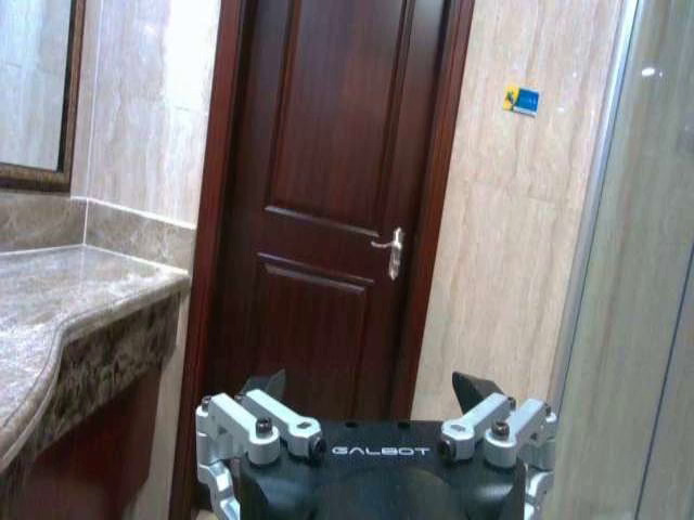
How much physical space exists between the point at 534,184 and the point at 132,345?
52.48 inches

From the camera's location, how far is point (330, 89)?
1301 millimetres

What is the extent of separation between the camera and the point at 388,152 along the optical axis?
1320mm

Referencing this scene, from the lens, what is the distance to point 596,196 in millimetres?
1226

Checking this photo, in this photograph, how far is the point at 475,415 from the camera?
14.3 centimetres

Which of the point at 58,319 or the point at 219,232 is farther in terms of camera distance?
the point at 219,232

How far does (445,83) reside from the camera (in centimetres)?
121.0

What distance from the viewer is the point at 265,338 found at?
1.335 meters

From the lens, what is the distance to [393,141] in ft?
4.327

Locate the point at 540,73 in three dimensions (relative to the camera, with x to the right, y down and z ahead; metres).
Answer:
(0.663, -0.507, 1.237)

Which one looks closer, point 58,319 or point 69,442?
point 58,319

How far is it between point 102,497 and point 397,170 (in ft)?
3.940

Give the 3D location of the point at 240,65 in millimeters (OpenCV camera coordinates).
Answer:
(-387, -516, 1213)

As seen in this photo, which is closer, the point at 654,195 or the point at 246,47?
the point at 654,195

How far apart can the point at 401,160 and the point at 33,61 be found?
1254 millimetres

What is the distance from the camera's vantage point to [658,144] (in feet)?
3.461

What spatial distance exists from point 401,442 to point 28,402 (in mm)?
527

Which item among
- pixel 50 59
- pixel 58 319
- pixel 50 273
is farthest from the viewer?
pixel 50 59

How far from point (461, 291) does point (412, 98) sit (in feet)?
1.857

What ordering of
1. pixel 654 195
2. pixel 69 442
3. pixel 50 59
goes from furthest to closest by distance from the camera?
pixel 50 59, pixel 654 195, pixel 69 442

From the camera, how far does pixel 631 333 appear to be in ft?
3.388

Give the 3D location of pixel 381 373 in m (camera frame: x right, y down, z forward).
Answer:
(0.110, 0.313, 1.357)

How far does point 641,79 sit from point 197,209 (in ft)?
4.979
